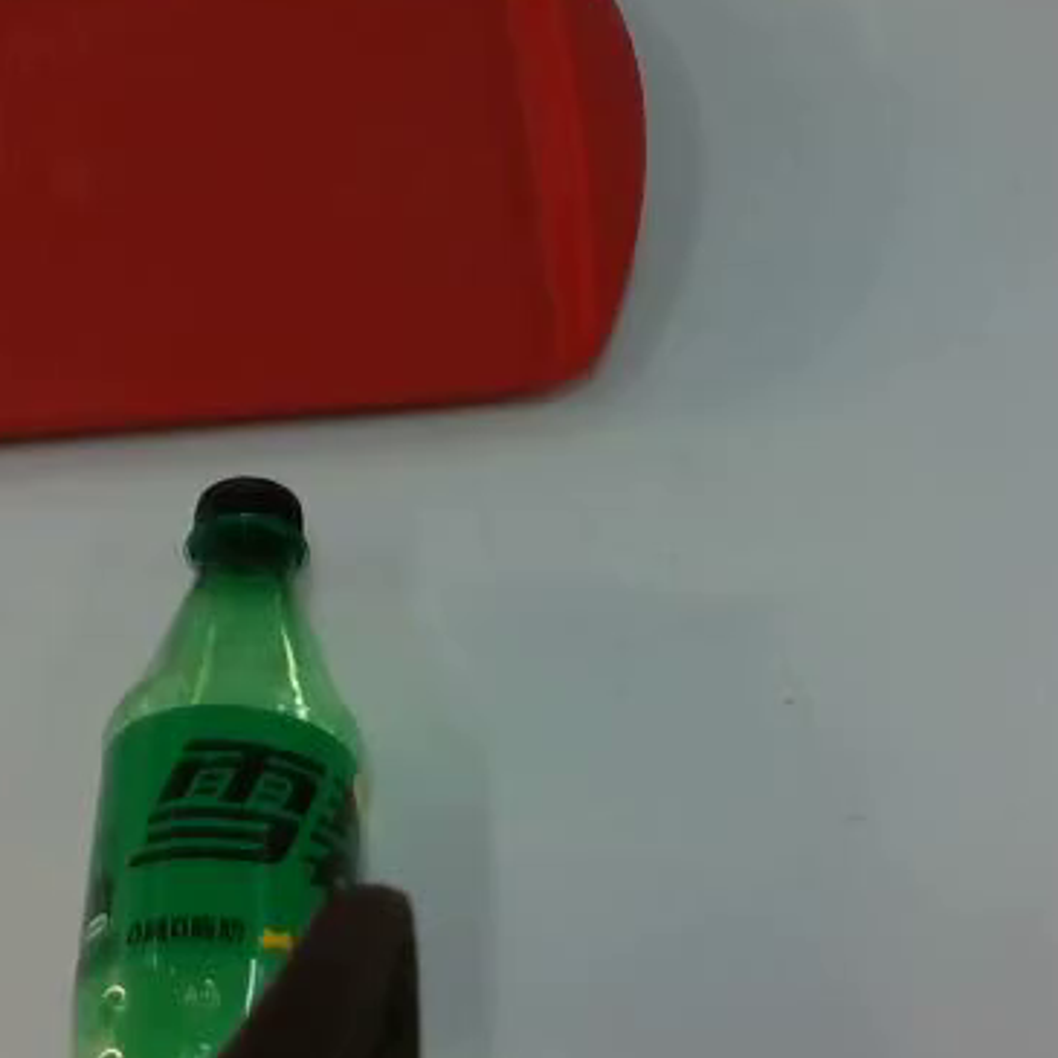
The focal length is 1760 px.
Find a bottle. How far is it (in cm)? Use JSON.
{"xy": [227, 807], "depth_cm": 37.7}
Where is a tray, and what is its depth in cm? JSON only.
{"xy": [253, 166], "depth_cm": 60.1}
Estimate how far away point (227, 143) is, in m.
0.61
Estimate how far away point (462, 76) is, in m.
0.63
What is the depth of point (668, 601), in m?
0.48
